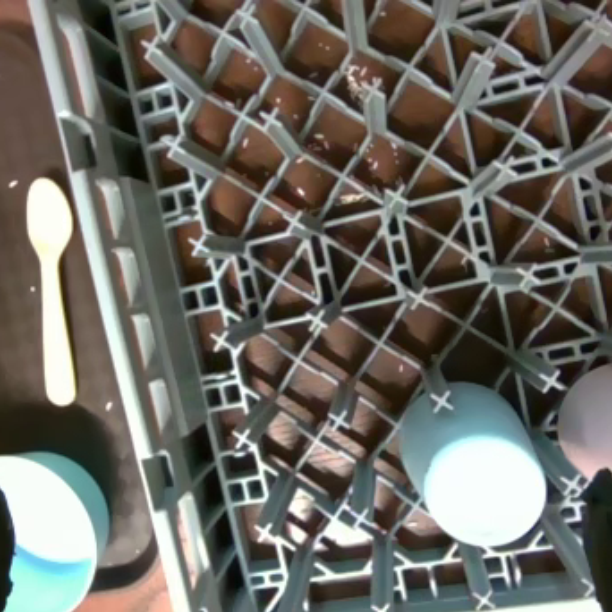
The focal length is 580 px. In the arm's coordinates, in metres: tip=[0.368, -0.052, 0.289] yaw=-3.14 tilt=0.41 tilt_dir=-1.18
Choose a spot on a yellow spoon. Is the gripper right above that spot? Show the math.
Yellow spoon: at (47, 208)
Spot straight below the gripper: (361, 349)
Error right in the image ≈ -0.219 m
Error up in the image ≈ 0.095 m
Image right, in the arm's axes = (cos(yaw), sin(yaw)) = (cos(-3.14), sin(-3.14)) = (-1.000, -0.002)
Image up, in the arm's axes = (-sin(yaw), cos(yaw)) = (0.002, -1.000)
Move = error right · image right + error up · image up = -0.219 · (-1.000, -0.002) + 0.095 · (0.002, -1.000) = (0.219, -0.095) m
New position = tip + move = (0.368, -0.052) + (0.219, -0.095) = (0.587, -0.147) m
Length of the move = √(0.219² + (-0.095)²) = 0.239 m
Lined up (within 0.02 m)? 0.239 ≥ 0.02, so no
